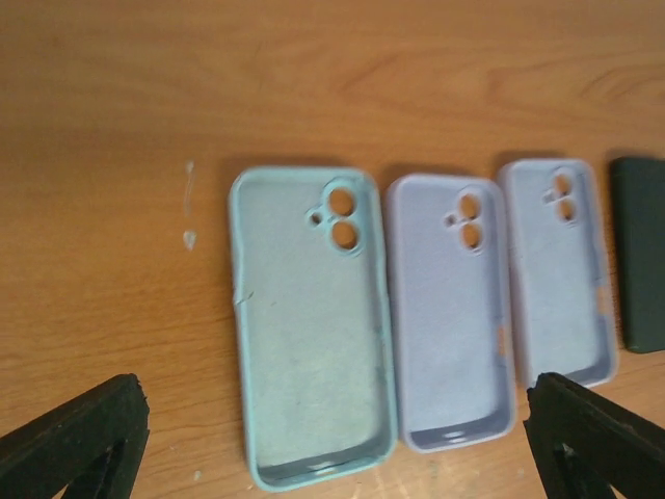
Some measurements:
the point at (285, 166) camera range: 21 cm
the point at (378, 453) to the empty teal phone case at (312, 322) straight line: 8 cm
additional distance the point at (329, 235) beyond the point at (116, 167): 3 cm
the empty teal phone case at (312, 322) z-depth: 21 cm
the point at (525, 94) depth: 28 cm
